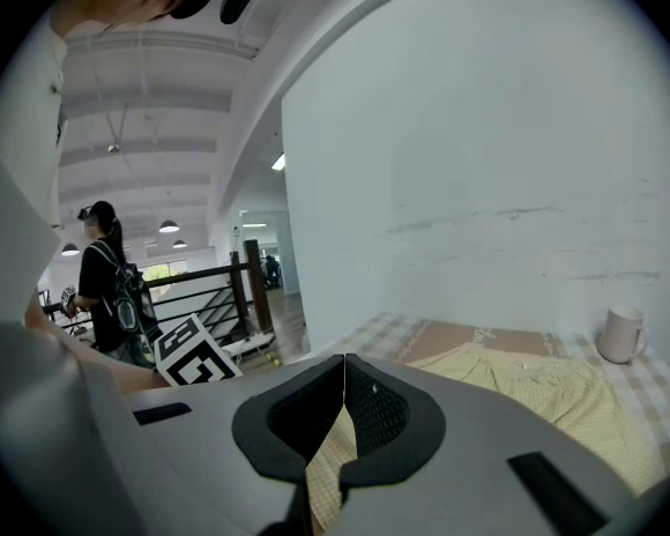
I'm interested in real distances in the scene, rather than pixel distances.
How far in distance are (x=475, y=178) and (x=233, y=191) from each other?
2945 mm

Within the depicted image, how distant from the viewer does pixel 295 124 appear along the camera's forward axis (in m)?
0.84

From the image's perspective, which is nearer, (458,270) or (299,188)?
(458,270)

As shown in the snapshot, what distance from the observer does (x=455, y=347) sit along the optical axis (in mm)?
318

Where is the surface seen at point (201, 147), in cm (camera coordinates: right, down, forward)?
(-287.8, -257.9, 280.4)

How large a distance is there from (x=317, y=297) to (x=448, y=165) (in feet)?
2.58

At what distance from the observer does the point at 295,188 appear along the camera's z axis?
0.91 meters

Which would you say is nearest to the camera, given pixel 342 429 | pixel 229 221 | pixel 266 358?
pixel 342 429

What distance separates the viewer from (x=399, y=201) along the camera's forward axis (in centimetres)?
49.3

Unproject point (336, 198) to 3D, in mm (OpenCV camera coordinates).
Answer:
(6, -286, 686)

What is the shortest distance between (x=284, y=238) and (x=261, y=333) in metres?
3.16

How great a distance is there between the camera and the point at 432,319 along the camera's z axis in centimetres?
46.4

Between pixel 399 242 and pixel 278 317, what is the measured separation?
10.182 feet

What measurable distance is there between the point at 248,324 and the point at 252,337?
47.2 centimetres

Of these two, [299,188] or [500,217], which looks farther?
[299,188]

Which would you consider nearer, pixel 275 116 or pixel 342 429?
pixel 342 429

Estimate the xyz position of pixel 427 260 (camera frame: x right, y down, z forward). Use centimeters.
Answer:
(26.2, -2.2, 45.6)

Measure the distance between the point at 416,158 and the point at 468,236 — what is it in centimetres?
26.2

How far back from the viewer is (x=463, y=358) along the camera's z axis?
27.4 cm

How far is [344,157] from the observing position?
61.9 centimetres

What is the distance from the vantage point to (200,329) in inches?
6.02

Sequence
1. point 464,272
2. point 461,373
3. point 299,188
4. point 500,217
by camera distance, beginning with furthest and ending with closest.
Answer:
point 299,188 → point 464,272 → point 500,217 → point 461,373

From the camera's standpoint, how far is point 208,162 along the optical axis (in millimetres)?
3316
